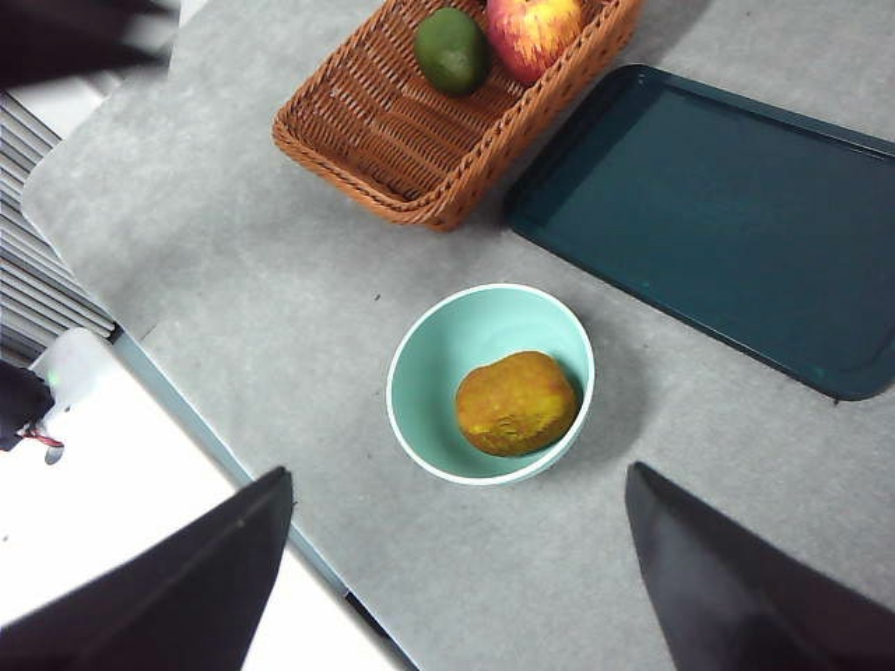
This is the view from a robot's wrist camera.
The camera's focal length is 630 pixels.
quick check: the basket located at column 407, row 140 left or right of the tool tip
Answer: left
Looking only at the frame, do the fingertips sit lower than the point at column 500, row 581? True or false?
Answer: false
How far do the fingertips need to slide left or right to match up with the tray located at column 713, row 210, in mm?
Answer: right by 164 mm
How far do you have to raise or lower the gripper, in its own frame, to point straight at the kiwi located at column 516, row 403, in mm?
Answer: down by 90 mm
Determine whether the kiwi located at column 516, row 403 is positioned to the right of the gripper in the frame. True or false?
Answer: true
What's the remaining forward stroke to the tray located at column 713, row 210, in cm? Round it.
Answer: 30 cm
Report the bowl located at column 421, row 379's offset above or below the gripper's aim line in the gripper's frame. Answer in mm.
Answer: down by 95 mm
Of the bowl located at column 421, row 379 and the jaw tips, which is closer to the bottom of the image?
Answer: the jaw tips
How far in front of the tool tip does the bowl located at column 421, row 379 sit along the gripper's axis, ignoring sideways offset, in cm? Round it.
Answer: 25 cm
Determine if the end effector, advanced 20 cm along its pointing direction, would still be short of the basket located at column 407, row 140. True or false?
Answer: true
